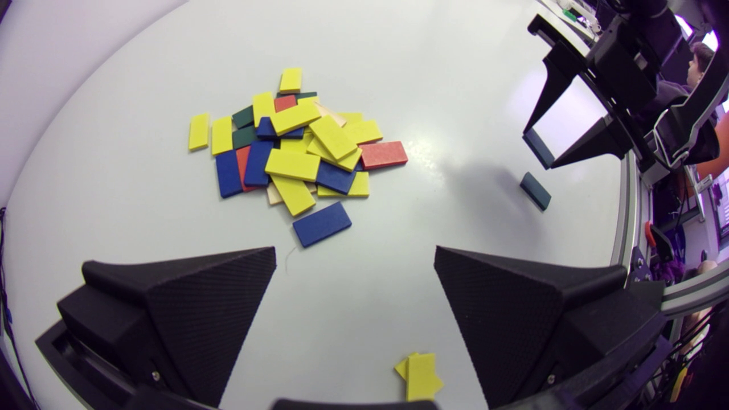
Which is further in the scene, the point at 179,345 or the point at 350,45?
the point at 350,45

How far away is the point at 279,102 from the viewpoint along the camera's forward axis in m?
0.235

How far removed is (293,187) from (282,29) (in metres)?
0.250

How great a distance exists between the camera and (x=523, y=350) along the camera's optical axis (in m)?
0.048

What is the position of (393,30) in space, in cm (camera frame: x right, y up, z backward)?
(5.7, 22.5, -32.2)

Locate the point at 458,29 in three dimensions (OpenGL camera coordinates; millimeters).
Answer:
(175, 260, -348)

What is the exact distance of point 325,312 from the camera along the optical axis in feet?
0.575

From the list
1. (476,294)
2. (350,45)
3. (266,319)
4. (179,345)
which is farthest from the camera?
(350,45)

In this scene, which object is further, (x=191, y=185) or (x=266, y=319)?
(x=191, y=185)

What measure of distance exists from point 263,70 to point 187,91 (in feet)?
0.329

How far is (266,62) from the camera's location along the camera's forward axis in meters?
0.275

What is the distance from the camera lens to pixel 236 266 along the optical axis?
0.254ft

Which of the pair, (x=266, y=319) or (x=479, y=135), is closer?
(x=266, y=319)

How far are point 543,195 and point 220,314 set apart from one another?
0.296 metres

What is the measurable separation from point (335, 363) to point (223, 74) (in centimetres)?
32.0

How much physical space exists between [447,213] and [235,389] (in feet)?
0.765

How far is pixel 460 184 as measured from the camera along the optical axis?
22.7cm

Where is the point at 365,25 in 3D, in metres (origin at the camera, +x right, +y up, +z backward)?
(0.018, 0.233, -0.322)

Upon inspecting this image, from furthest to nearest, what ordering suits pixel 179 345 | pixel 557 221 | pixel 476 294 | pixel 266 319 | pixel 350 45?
pixel 350 45 > pixel 557 221 > pixel 266 319 > pixel 476 294 > pixel 179 345

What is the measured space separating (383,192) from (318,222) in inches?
2.38

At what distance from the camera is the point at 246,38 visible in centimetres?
29.6

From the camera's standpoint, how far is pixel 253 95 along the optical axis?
0.778 feet

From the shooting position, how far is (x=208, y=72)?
0.266m
